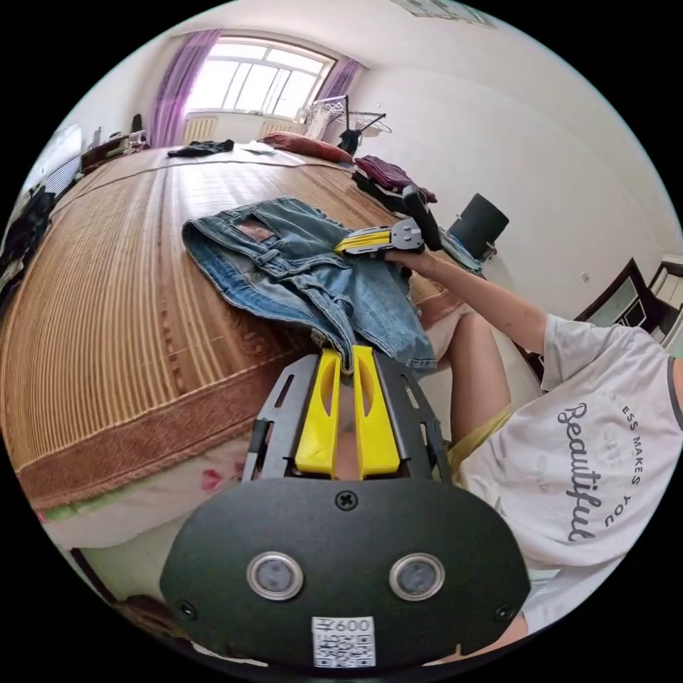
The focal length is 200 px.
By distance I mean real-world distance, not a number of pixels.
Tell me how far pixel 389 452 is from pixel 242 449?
9.36 inches

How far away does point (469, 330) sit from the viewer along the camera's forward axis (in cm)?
62.5

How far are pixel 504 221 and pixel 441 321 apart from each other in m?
2.378

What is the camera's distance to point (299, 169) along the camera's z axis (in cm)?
90.4

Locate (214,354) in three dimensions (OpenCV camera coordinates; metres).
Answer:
(-0.195, 0.008, 0.263)

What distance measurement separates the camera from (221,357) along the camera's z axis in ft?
0.872

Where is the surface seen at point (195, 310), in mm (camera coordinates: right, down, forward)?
(-255, -65, 283)

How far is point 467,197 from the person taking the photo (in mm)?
2315

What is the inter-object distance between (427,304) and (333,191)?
2.549 ft

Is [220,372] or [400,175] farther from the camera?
[400,175]

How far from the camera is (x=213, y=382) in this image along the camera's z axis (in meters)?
0.243

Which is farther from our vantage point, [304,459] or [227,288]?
[227,288]

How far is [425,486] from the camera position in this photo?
0.160 ft

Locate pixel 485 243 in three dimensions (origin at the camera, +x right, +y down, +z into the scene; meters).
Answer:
(1.732, -1.296, 1.915)

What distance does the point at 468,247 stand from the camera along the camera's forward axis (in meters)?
2.035

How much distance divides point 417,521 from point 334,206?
0.940m

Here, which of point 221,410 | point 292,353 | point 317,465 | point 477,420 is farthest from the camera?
point 477,420

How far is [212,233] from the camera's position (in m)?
0.320

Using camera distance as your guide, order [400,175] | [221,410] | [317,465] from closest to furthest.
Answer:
[317,465] → [221,410] → [400,175]

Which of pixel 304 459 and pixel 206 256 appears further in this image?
pixel 206 256

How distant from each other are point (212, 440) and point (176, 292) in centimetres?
26.9

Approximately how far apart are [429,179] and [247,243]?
12.951 feet

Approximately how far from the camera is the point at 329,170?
41.15 inches
